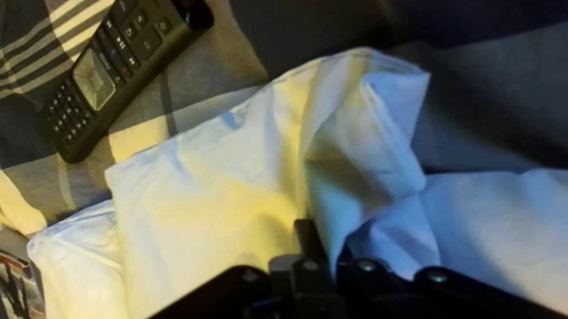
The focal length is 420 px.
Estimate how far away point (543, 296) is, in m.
0.147
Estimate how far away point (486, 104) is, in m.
0.166
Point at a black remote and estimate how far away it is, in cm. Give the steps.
Pixel: (151, 26)
Endpoints: (91, 38), (143, 88)
Apparent span = sqrt((143 - 91)^2 + (88 - 38)^2) = 72 px
Real span ≈ 4.8 cm
Depth = focal length * real span / apparent span = 420 * 4.8 / 72 = 28.0 cm
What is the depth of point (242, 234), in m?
0.223
